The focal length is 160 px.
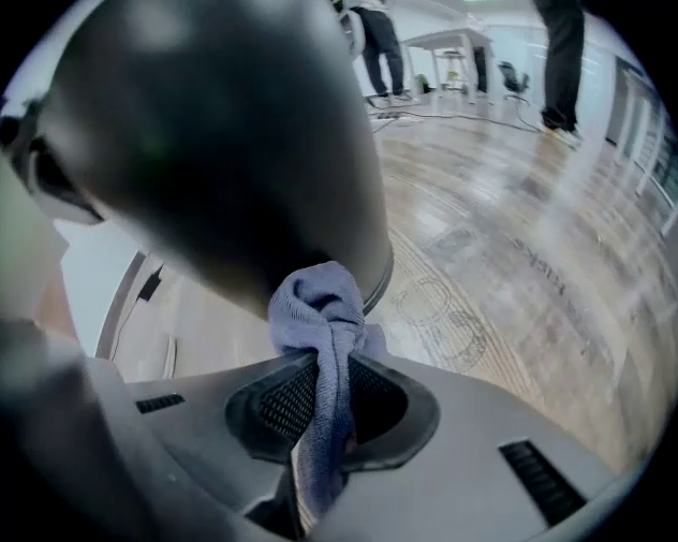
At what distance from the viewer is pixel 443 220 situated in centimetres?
22.1

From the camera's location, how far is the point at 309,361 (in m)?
0.088

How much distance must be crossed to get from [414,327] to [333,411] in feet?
0.374

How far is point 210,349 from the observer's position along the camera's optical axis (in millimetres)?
222

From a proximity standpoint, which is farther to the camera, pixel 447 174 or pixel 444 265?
pixel 447 174

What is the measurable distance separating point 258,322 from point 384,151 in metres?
0.547

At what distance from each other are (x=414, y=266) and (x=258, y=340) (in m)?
0.237

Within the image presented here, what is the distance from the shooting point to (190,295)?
321 millimetres

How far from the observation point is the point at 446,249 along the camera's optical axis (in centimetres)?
19.4

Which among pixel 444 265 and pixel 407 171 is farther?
pixel 407 171

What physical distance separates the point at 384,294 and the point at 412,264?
2.16 inches

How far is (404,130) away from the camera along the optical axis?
516 millimetres

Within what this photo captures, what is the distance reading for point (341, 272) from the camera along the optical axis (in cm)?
11.6

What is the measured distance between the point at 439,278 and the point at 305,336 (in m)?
0.165

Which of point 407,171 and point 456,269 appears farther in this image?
point 407,171

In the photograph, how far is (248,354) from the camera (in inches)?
7.88

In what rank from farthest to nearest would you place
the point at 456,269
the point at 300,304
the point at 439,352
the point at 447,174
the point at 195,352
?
the point at 447,174, the point at 195,352, the point at 456,269, the point at 439,352, the point at 300,304

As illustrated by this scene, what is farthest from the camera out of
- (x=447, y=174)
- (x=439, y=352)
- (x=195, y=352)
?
(x=447, y=174)

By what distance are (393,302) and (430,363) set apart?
7.6 cm

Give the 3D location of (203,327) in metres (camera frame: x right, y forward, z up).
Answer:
(-0.266, 0.254, -0.112)

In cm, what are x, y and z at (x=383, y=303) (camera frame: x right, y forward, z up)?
(5.2, 18.4, -3.7)

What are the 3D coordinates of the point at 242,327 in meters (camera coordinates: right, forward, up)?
(-0.152, 0.228, -0.090)

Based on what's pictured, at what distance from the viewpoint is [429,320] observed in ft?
0.516
